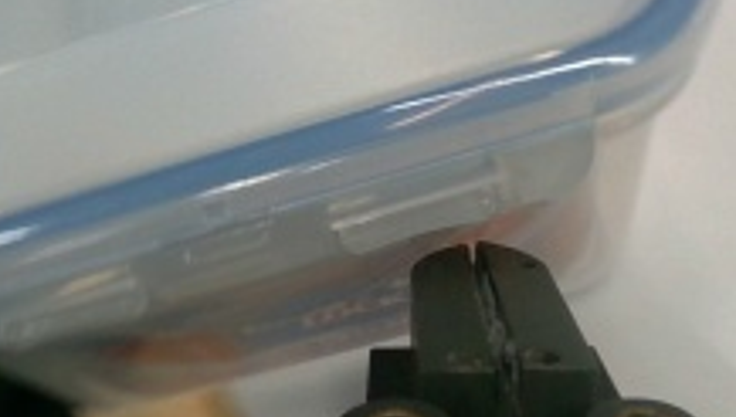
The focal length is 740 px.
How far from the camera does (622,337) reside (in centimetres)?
13.3

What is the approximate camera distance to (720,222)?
139mm

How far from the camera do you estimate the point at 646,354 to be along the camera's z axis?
13.0cm

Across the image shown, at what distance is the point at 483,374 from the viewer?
76mm

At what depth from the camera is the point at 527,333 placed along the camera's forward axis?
81 millimetres

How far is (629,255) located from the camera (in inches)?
5.52

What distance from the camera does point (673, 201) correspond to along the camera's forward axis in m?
0.144
